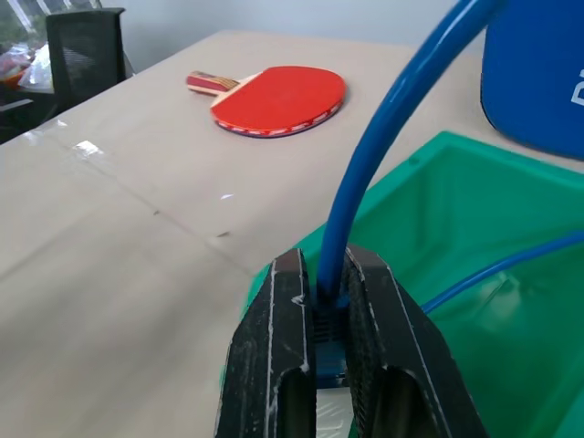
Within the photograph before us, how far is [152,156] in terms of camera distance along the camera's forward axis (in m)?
0.418

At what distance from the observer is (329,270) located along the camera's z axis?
0.254 feet

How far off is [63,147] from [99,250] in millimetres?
267

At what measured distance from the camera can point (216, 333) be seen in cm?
22.8

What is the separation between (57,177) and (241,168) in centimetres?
24.9

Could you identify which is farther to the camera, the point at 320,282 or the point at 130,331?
the point at 130,331

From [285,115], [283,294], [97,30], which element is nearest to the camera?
[283,294]

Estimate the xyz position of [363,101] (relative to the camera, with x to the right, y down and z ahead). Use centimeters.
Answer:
(8.5, -13.1, 40.3)

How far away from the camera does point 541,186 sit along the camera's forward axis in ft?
0.535

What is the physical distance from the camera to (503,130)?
0.292m

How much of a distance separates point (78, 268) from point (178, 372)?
0.500 feet

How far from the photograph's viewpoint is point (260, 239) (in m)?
0.278

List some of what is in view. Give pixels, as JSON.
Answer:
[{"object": "blue cable", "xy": [383, 138]}]

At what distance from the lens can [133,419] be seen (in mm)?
198

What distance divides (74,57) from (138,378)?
106.3 centimetres

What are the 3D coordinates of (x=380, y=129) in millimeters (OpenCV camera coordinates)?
(16, -16, 64)

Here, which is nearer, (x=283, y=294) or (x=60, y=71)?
(x=283, y=294)

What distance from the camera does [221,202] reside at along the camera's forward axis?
1.066 feet
